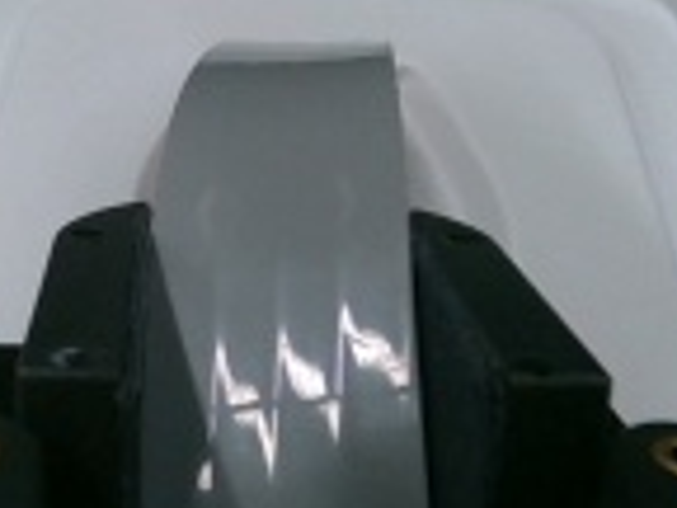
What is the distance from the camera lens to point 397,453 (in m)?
0.083

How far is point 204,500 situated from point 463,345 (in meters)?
0.023

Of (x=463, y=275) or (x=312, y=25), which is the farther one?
(x=312, y=25)

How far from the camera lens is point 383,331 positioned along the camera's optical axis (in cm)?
8.8

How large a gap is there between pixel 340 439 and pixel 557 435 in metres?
0.017

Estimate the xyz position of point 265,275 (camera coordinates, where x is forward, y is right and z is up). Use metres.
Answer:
(0.090, -0.007, -0.002)

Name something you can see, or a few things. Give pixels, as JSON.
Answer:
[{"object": "handle", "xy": [275, 152]}]

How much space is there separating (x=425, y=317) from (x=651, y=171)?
0.340 feet

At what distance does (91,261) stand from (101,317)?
0.033ft

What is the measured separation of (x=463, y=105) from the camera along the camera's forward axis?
184 mm

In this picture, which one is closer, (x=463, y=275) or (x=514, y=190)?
(x=463, y=275)

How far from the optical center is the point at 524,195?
6.89 inches

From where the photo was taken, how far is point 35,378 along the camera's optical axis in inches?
2.73

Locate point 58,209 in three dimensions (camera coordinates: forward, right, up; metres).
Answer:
(0.153, -0.043, 0.007)

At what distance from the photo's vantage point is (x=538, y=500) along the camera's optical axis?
76 millimetres

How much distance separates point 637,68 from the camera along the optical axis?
19.6 centimetres

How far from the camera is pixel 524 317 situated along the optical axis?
8.2cm
